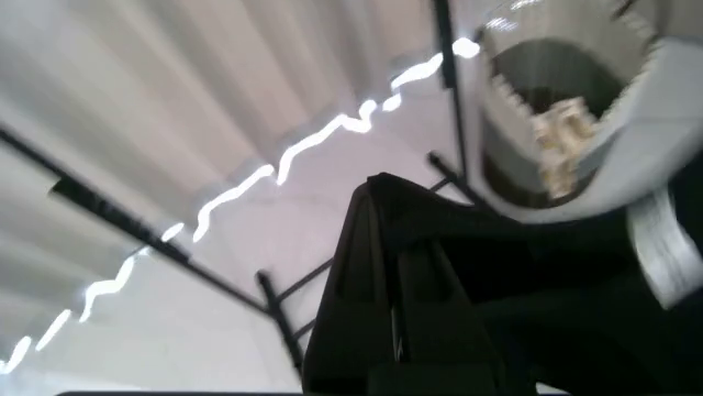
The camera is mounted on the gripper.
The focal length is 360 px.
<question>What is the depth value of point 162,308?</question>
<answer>Looks like 127 cm.</answer>
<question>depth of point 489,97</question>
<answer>About 83 cm.</answer>
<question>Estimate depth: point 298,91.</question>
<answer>It's about 135 cm away.</answer>
